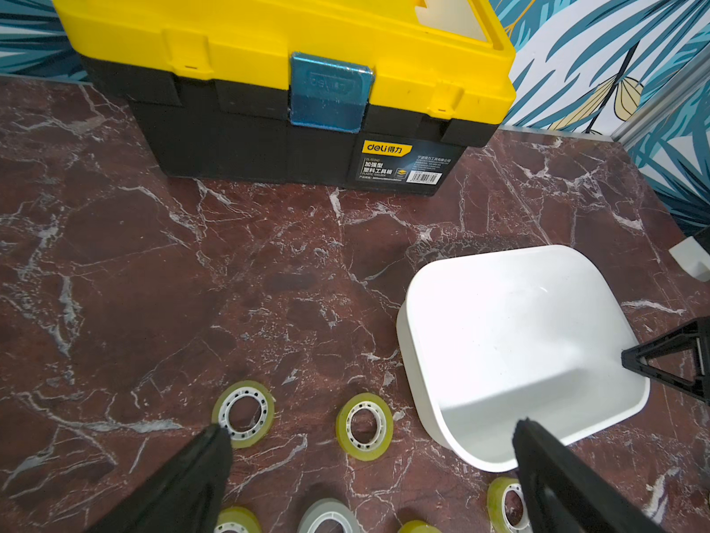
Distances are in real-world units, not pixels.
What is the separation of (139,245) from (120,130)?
14.8cm

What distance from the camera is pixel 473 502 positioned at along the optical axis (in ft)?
0.856

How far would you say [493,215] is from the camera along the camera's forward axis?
42.4 centimetres

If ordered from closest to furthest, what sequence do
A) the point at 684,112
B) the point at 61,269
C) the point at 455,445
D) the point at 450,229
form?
1. the point at 455,445
2. the point at 61,269
3. the point at 450,229
4. the point at 684,112

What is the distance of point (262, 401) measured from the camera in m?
0.253

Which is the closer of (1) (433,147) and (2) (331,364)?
(2) (331,364)

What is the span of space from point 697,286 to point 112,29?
2.575ft

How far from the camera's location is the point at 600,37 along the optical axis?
0.454 m

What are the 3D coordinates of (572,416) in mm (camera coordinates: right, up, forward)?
(212, -136, 277)

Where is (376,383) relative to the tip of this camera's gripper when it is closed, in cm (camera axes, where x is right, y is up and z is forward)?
(1.6, -5.6, 19.3)

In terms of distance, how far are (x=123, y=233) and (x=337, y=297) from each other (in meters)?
0.214

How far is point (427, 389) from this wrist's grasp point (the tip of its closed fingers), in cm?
14.8

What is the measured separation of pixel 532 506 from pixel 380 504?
0.206m

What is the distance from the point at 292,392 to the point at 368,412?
2.83 inches

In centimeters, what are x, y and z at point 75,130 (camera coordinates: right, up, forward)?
(-30.2, 13.8, 34.0)

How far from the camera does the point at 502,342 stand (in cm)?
33.2

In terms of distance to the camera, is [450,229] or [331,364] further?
[450,229]

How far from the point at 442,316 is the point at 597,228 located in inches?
13.60

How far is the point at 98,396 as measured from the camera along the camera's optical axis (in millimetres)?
242

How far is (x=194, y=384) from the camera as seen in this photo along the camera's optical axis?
0.258 meters

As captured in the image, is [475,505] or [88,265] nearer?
[475,505]

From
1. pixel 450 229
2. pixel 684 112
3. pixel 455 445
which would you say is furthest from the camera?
pixel 684 112

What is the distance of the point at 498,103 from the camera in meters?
0.271

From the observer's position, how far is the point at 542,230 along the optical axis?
17.11 inches

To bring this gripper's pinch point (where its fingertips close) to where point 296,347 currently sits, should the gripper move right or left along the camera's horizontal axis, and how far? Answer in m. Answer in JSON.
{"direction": "left", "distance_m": 0.061}

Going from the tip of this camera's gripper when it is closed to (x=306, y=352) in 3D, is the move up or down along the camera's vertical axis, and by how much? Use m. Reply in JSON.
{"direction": "down", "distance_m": 0.027}

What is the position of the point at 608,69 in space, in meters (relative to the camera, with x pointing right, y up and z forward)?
(0.454, 0.330, 0.506)
